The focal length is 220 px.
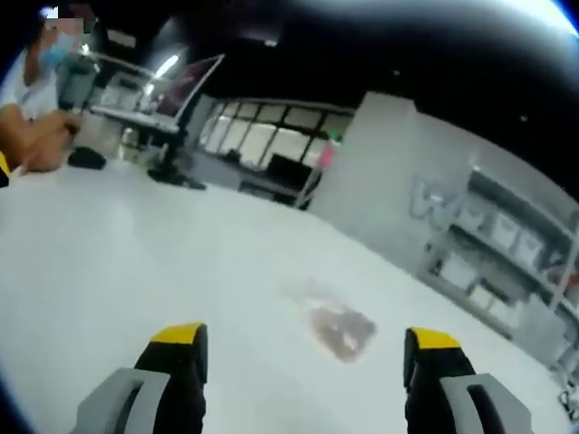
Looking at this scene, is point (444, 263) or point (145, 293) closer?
point (145, 293)

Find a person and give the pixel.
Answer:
(32,110)

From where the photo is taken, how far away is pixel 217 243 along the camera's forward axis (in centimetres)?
31.1

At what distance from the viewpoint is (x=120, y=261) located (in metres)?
0.158

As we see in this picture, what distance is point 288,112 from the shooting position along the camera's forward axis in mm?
4403

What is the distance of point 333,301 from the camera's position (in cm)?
30.0

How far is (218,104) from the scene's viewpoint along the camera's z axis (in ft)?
18.208

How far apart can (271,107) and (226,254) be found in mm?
5200

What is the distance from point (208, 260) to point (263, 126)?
5043mm

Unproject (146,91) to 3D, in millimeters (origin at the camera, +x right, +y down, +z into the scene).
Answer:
(-3902, -3442, 4154)

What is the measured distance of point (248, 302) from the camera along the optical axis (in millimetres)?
212

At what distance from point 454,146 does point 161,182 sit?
2926 mm

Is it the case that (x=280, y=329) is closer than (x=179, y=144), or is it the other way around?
(x=280, y=329)

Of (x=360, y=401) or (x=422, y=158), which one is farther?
(x=422, y=158)

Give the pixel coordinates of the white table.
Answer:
[113, 272]

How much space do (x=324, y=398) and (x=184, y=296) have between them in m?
0.148

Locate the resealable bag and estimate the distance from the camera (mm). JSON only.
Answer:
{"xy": [339, 328], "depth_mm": 231}

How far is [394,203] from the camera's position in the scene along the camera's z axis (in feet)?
7.875

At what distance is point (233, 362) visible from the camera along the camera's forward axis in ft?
0.419

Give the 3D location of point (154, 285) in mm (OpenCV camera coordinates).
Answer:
(-123, 59, 160)
